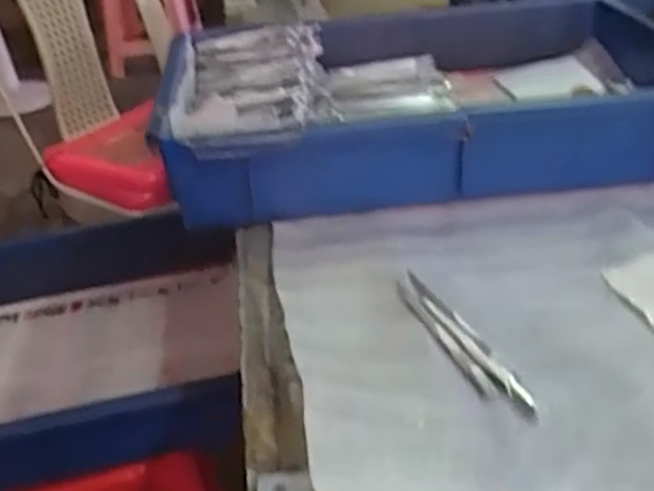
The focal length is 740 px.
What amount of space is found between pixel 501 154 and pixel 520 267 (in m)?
0.088

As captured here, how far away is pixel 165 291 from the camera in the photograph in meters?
0.771

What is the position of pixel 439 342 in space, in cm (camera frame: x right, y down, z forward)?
(6.1, 5.3, 40.4)

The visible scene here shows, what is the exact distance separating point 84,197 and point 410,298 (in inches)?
34.85

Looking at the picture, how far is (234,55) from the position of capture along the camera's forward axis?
680 mm

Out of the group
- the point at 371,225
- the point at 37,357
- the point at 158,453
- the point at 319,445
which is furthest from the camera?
the point at 37,357

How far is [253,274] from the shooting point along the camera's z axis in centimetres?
46.8

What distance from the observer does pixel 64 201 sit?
124.2 cm

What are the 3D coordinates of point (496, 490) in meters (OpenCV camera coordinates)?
(0.071, 0.103, 0.313)

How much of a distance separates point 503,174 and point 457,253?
8.4 centimetres

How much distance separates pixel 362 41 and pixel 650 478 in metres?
0.524

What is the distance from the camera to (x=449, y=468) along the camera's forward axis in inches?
12.62

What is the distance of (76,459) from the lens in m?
0.554

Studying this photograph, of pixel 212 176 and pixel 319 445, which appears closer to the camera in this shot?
pixel 319 445

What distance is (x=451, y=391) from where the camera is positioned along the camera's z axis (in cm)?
36.9

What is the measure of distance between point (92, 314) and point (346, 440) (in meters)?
0.489

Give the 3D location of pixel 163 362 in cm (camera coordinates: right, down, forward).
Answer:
(-14.9, 10.6, 67.2)

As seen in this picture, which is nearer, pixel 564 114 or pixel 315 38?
pixel 564 114

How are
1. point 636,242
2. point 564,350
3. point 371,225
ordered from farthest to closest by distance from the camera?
1. point 371,225
2. point 636,242
3. point 564,350

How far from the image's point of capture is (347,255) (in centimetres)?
48.7

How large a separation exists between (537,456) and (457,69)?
523 millimetres

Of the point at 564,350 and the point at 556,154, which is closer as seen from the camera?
the point at 564,350

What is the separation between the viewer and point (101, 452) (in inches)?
21.90
